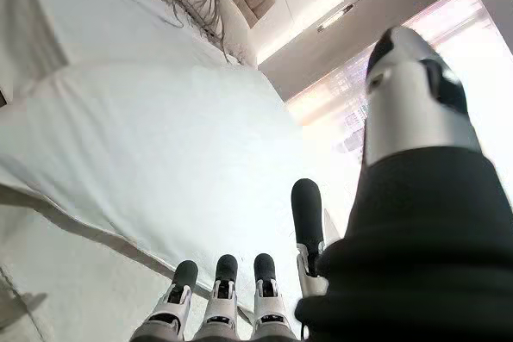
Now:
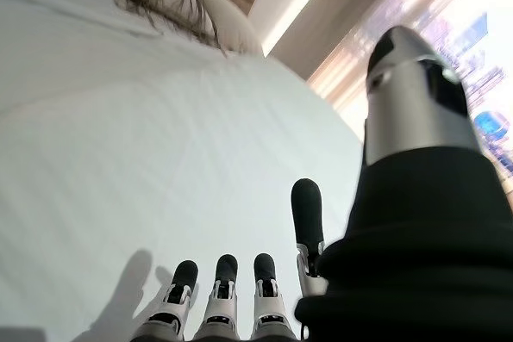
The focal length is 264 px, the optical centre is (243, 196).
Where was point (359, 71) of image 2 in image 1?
[331, 107]
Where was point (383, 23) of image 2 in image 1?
[360, 73]
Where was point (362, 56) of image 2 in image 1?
[336, 95]
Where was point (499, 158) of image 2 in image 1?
hidden
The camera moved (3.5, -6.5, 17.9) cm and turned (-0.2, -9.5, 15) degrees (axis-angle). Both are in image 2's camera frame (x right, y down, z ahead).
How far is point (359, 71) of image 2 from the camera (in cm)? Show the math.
In image 1: (331, 107)
Lens distortion: small
With the camera's turn undone = (331, 107) rotated by (0.2, 9.5, -15) degrees = (354, 73)
Parallax in x = 354 - 359 = -5 px, too small to triangulate
Depth: about 229.9 cm
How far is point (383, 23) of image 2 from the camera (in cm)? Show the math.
In image 1: (360, 73)
Lens distortion: small
With the camera's turn undone = (360, 73) rotated by (0.2, 9.5, -15) degrees = (376, 27)
Parallax in x = 376 - 383 = -7 px, too small to triangulate
Depth: about 198.9 cm
